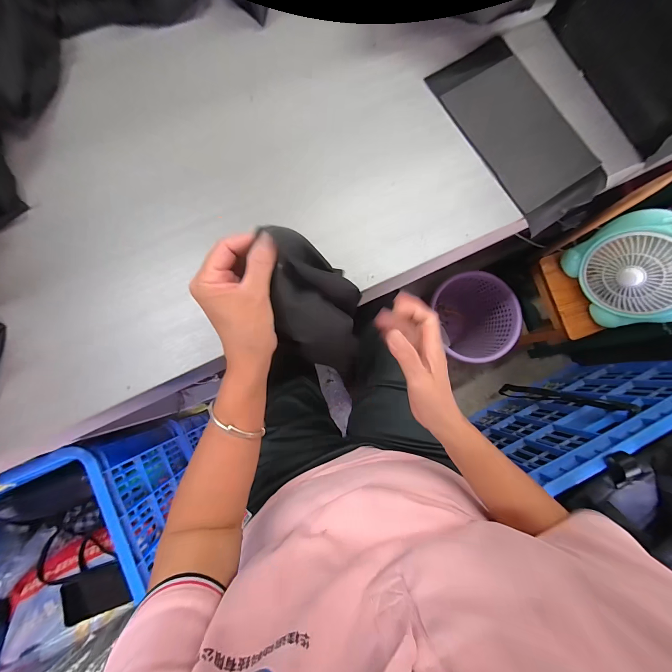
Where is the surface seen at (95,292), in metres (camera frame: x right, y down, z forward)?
(-0.297, -0.054, 0.360)

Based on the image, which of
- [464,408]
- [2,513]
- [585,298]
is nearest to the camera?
[2,513]

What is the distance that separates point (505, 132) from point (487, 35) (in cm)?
16.4

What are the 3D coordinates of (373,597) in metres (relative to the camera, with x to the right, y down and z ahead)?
(0.030, 0.203, 0.226)

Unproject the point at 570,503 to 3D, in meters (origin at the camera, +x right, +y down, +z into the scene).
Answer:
(0.421, 0.301, 0.523)

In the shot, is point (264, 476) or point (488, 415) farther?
point (488, 415)

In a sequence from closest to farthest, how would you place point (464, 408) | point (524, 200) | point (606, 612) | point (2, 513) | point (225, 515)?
point (606, 612) → point (225, 515) → point (524, 200) → point (2, 513) → point (464, 408)

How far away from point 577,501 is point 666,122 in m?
0.60

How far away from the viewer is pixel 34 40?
368mm

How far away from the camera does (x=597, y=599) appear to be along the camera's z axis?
0.19 metres

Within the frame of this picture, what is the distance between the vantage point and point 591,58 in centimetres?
44.4

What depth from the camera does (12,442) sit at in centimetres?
34.6

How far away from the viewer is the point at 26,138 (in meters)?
0.38

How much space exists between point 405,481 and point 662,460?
533 mm

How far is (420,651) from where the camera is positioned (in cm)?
17.6

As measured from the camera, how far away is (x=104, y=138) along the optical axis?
382 mm

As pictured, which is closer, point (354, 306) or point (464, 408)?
point (354, 306)

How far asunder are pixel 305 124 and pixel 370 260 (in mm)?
228

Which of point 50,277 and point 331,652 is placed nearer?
point 331,652

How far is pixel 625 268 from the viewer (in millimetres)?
627

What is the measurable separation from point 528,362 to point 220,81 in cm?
129.9

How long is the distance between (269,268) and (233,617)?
267mm

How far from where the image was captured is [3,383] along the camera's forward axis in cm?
34.5
